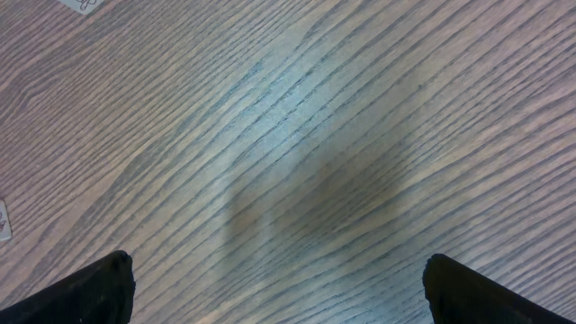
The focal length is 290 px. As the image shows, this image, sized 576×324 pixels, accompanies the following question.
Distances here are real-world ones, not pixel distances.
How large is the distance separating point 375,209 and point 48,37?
0.849 feet

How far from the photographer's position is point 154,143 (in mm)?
203

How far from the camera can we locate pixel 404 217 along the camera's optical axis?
7.32 inches

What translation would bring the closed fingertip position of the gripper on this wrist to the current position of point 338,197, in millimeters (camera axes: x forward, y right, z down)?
(95, 35, -11)

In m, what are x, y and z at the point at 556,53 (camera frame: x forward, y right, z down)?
(0.172, 0.161, -0.064)

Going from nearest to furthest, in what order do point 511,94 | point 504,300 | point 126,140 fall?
point 504,300 < point 511,94 < point 126,140

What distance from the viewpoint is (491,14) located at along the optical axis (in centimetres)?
17.5

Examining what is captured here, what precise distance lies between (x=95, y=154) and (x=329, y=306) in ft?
0.64

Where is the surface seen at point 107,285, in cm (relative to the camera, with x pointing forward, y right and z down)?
(8.1, -5.0, 3.5)

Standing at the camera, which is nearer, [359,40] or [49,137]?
[359,40]

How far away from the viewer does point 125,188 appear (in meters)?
0.21

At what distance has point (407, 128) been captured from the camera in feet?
0.60

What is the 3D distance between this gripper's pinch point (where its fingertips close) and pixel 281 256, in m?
0.11

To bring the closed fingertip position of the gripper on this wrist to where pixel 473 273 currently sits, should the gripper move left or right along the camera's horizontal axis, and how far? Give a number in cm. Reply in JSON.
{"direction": "right", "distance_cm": 5.1}

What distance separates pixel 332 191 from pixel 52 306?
0.15 metres

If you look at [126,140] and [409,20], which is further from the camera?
[126,140]

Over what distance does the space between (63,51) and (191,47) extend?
9.6 cm

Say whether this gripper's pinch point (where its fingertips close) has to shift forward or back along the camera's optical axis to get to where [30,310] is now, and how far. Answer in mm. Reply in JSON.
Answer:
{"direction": "back", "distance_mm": 35}

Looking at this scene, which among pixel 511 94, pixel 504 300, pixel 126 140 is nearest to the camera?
pixel 504 300

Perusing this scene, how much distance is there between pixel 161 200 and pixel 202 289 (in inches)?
2.71

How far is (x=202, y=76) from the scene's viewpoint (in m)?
0.20

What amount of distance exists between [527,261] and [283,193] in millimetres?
158

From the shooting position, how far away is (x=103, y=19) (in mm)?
203

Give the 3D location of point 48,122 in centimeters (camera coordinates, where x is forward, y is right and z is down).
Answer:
(21.1, -17.3, -2.8)

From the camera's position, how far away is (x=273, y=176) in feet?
0.64

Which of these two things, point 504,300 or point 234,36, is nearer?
point 504,300

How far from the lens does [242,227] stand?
7.80 inches
